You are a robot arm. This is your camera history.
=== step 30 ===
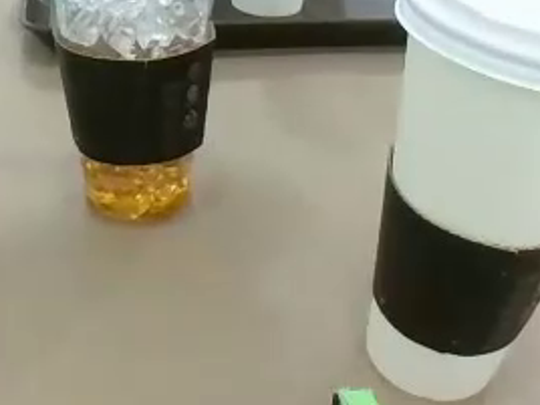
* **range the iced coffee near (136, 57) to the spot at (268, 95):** 19.4 cm
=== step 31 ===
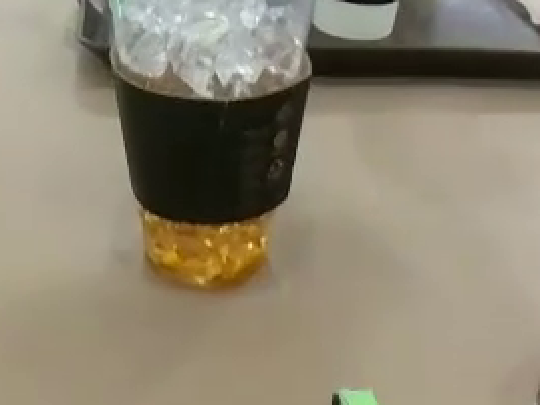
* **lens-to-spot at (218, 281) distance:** 31.1 cm
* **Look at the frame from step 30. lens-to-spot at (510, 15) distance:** 20.1 cm
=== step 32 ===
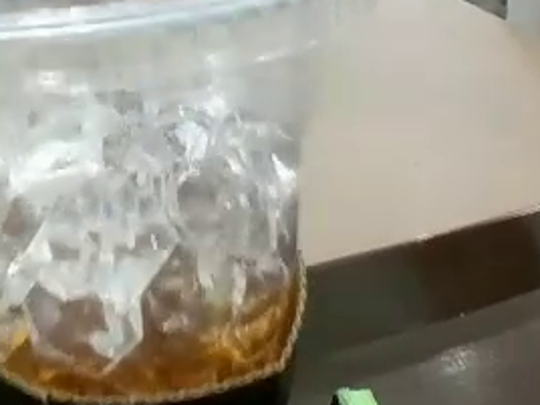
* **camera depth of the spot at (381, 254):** 25.1 cm
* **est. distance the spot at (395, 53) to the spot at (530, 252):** 25.5 cm
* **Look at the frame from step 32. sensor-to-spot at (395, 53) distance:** 49.8 cm
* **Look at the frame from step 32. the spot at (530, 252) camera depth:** 27.4 cm
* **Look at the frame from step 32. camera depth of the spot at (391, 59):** 48.8 cm
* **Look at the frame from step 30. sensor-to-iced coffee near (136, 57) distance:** 30.7 cm
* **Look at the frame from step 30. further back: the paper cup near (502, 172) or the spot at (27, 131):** The spot at (27, 131)
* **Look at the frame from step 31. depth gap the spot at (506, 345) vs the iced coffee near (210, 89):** 4.9 cm
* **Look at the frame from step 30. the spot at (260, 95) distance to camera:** 49.1 cm
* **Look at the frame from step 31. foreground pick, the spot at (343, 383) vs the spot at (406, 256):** The spot at (343, 383)
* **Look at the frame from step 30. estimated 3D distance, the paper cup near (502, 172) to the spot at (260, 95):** 28.8 cm
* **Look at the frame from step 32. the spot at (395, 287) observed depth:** 25.3 cm
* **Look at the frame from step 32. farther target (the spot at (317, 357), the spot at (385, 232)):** The spot at (385, 232)
